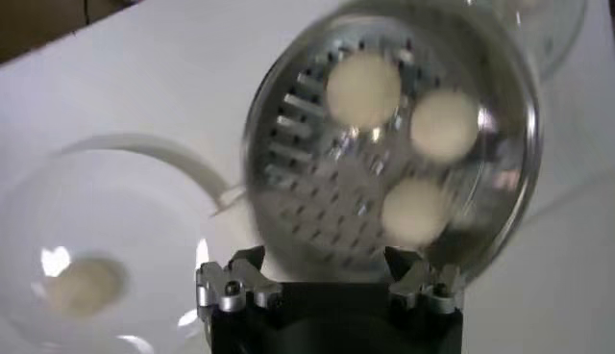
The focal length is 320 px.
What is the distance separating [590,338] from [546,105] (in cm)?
41.1

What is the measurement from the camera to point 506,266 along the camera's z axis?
53.3 centimetres

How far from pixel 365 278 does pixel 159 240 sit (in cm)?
30.4

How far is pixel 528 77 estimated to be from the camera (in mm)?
297

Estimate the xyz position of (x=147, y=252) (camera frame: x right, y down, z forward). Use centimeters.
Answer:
(-24.0, 10.9, 45.9)

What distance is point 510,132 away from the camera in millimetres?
338

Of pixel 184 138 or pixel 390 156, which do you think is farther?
pixel 184 138

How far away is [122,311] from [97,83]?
1.083ft

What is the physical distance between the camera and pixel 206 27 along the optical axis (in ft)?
1.379

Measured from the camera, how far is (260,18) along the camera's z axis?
432 millimetres

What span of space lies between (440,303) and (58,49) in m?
0.500

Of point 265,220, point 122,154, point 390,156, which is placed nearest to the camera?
point 265,220

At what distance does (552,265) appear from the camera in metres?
0.504

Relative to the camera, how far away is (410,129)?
1.147 feet

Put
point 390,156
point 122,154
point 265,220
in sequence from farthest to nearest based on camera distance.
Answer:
point 122,154
point 390,156
point 265,220

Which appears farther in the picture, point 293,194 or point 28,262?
point 28,262

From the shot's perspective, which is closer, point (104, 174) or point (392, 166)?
point (392, 166)

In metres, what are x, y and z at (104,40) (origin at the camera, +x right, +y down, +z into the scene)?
(-0.264, -0.176, 0.399)

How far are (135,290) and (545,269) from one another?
643 mm

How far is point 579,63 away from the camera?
554 mm

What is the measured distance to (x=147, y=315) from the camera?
0.481 m

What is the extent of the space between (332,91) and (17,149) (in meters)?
0.412

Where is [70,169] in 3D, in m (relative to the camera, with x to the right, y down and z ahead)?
(-0.319, -0.011, 0.413)
